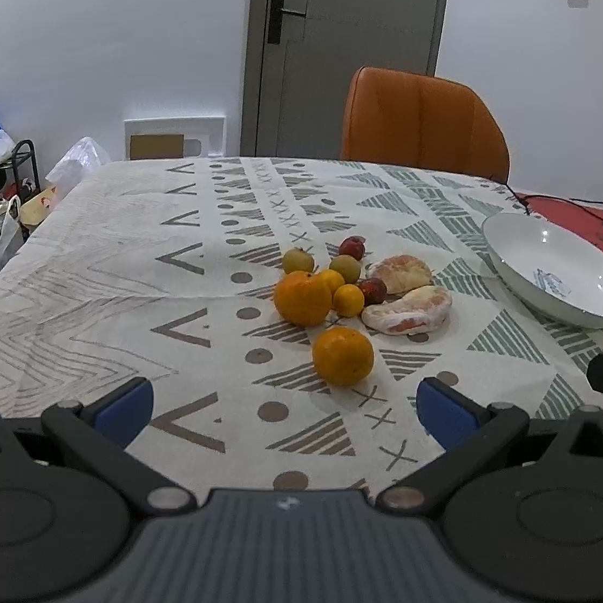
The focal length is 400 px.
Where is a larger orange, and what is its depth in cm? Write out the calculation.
Pixel: (343, 354)
Endpoints: (312, 356), (373, 356)
Apparent size = 373 - 312 = 61 px
True size ~ 3.8 cm
Depth = focal length * true size / apparent size = 400 * 3.8 / 61 = 24.9 cm
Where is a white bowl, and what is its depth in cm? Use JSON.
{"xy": [547, 264], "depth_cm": 41.1}
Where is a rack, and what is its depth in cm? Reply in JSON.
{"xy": [25, 150], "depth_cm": 150.5}
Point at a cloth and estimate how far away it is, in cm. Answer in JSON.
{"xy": [151, 274], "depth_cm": 32.9}
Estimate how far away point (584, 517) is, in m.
0.044
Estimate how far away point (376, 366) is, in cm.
27.1
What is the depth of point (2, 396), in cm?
20.6
